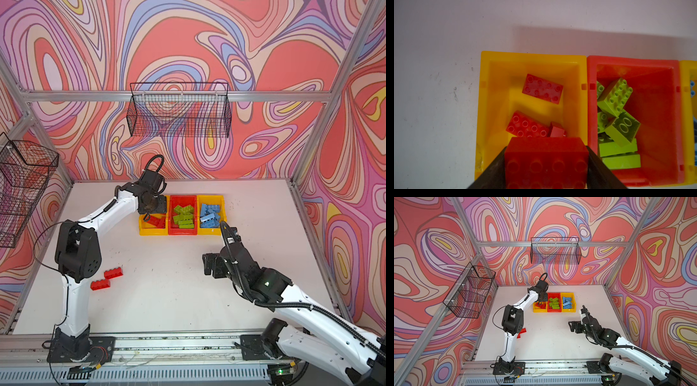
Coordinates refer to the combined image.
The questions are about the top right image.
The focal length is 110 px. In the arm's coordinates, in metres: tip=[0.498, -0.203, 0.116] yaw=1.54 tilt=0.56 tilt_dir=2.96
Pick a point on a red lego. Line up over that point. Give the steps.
Red lego: at (546, 163)
Where the gripper would land: (545, 153)
Error right in the image ~ -0.002 m
Error up in the image ~ 0.004 m
Image right, in the arm's axes = (cos(yaw), sin(yaw)) = (cos(1.54), sin(1.54)) = (0.031, 1.000)
Image up, in the arm's axes = (-sin(yaw), cos(yaw)) = (-1.000, 0.031)
Move = error right * image right + error up * image up = -0.002 * (0.031, 1.000) + 0.004 * (-1.000, 0.031) = (-0.004, -0.002) m
Target = tip + move = (0.498, -0.203) + (-0.004, -0.002) = (0.494, -0.205) m
Distance to move = sqrt((-0.004)**2 + (-0.002)**2) = 0.004 m
Lined up before the move (within 0.02 m)? 0.004 < 0.02, so yes
